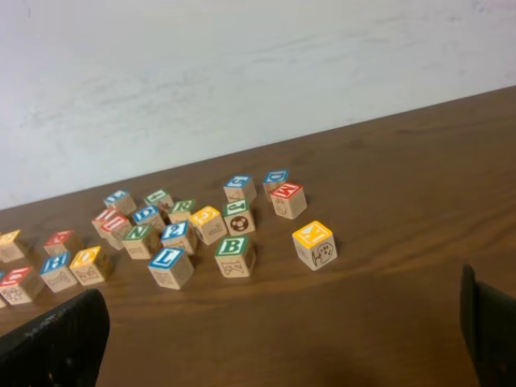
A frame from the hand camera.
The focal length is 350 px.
The axial distance from the jaws to the pale block seen at (288,200) is twenty-nine centimetres.
The left-right offset of the pale block seen at (288,200) with respect to the end effector is one centimetre right.
With the gripper as reference, the yellow block seen at (315,231) sits to the right.
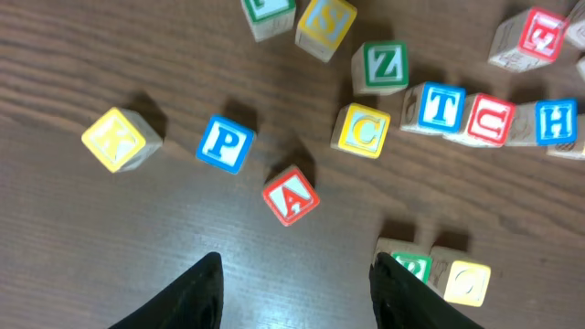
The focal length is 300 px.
The axial distance from the jaws to the block seen at (122,141) is ten centimetres.
The left-right offset of the block seen at (122,141) with respect to the end effector is eleven centimetres left.
With the gripper as reference, the yellow-faced cube seen at (460,277) sits to the right.
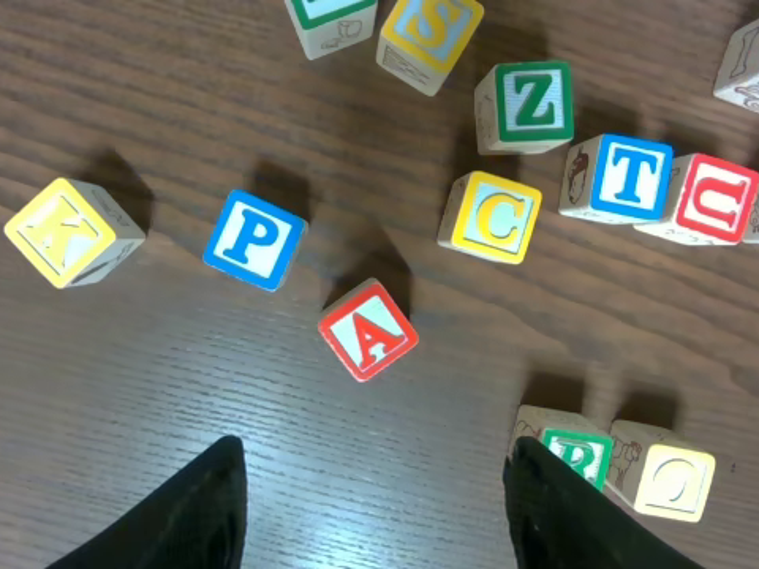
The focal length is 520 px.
The axial distance from the jaws to the yellow-faced cube seen at (661,471) is eight centimetres.
The left-right offset of the yellow-faced cube seen at (661,471) with respect to the end effector is twelve centimetres right.
With the gripper as reference, the block seen at (75,234) sits to the left.
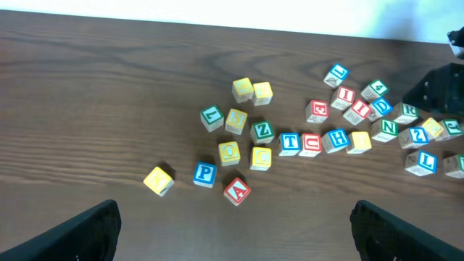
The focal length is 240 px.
The axial distance from the jaws to the yellow-faced cube seen at (262,153) is twenty-five centimetres.
The left-right offset of the block seen at (158,181) with respect to the end effector is eleven centimetres left.
With the gripper as reference, the yellow-faced cube seen at (262,153) sits to the right.
